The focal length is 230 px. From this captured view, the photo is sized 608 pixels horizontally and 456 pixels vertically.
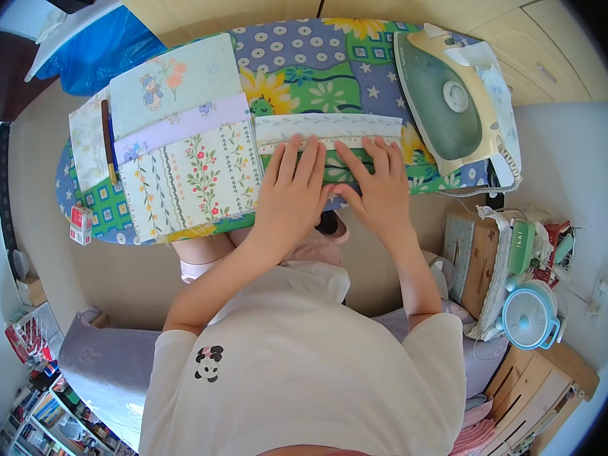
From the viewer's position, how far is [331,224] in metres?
0.70

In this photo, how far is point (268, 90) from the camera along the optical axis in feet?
0.88

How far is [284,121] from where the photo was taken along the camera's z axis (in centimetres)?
27.8

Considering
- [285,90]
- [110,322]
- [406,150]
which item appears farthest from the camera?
[110,322]

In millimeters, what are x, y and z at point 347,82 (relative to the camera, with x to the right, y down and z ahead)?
(65, -204, 278)

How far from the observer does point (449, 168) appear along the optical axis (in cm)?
27.6

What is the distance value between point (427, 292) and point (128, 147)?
0.52 meters

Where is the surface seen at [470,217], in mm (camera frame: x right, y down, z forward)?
(622, -44, 709)

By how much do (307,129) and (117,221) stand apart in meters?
0.31

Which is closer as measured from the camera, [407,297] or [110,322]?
[407,297]

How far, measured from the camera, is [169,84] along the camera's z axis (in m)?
0.24

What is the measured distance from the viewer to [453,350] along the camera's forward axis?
0.23 meters

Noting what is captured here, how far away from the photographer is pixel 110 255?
0.73 m

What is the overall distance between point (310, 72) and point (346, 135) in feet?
0.34

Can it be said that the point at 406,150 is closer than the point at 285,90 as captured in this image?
No

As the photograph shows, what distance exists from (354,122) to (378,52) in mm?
135

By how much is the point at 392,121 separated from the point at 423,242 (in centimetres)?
89.5

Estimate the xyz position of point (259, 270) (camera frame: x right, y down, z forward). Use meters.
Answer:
(-0.056, 0.053, 0.288)

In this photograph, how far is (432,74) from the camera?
0.755ft

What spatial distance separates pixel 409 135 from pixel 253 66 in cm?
24.2

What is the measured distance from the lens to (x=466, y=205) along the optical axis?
2.371ft

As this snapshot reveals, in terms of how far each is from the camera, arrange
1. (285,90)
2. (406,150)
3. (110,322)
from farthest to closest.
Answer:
(110,322) > (406,150) > (285,90)

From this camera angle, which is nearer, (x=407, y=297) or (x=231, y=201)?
(x=231, y=201)
